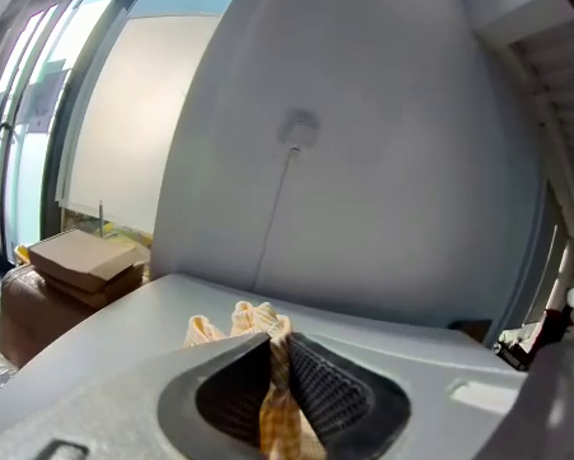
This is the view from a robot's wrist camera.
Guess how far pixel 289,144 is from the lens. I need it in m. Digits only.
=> 0.56
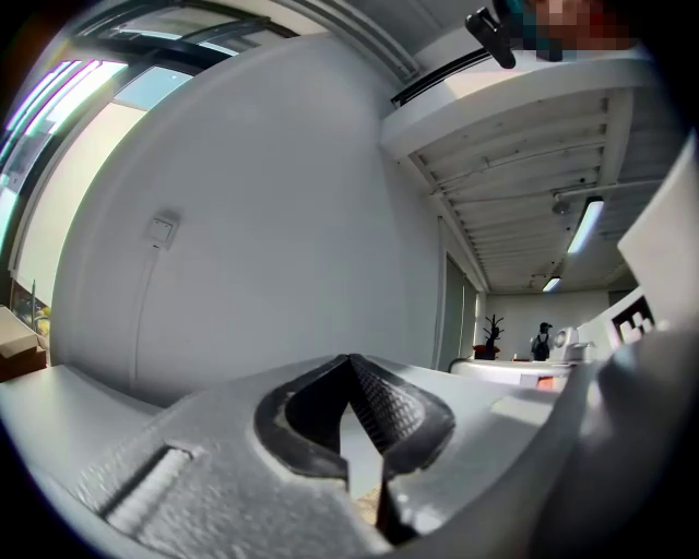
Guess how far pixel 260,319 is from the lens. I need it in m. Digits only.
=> 0.51
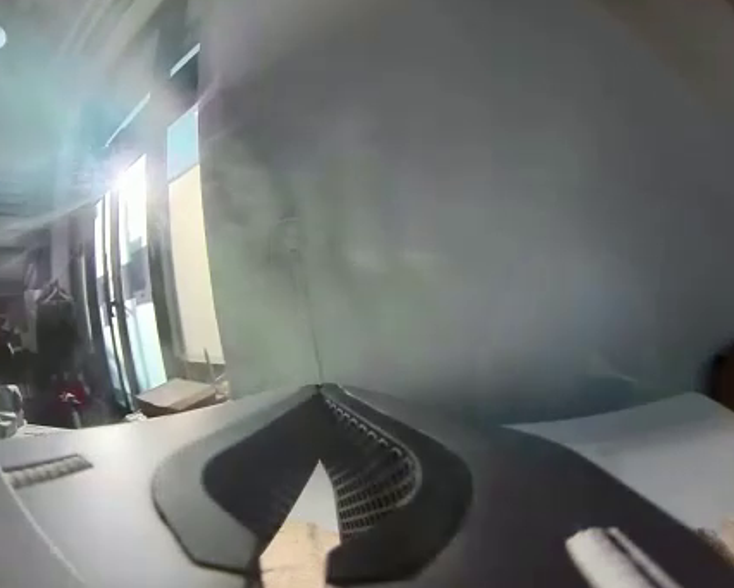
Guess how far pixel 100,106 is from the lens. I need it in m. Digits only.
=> 1.57
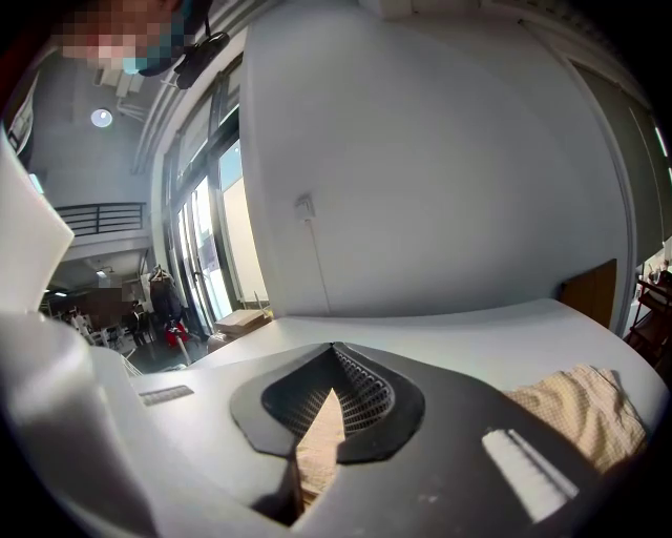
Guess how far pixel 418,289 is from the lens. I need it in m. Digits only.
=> 0.56
